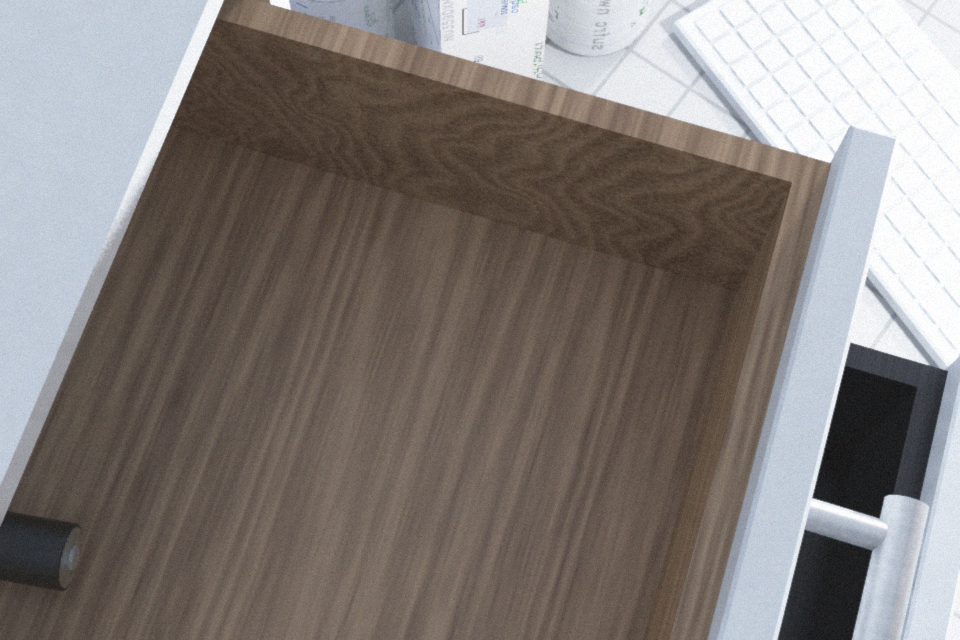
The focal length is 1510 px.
Would you say the surface at x=55, y=402 or the surface at x=483, y=56 is farther from the camera?
=> The surface at x=483, y=56.
Let me check the distance from the surface at x=55, y=402 to the surface at x=94, y=100. Measure in centimeters. No need to be exact.
=> 12 cm.
Find the real distance, not the image one, between the surface at x=496, y=331 and the surface at x=930, y=75. Measure in centimeters. No need to be exact.
=> 61 cm.
how far away is the surface at x=930, y=75 from the camera in this shot
Measure in centimeters. No need to be exact.
=> 96 cm.
Which is further off, the surface at x=94, y=100 or the surface at x=366, y=399?
=> The surface at x=366, y=399.
Estimate the camera's range to the surface at x=496, y=331. Measure in centimeters. No need to be exact.
=> 44 cm.
Tell me the distance from the camera to the surface at x=390, y=134. Measure in centimeters. No need to be exact.
=> 42 cm.
